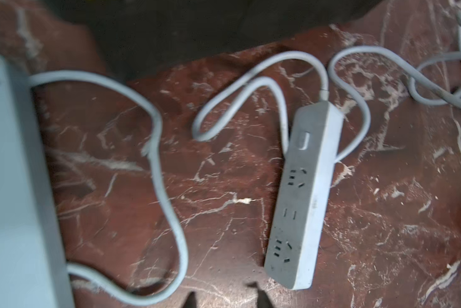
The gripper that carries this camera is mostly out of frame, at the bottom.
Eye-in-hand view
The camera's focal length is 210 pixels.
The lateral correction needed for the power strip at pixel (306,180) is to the right.
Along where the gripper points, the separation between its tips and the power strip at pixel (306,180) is 5 inches.
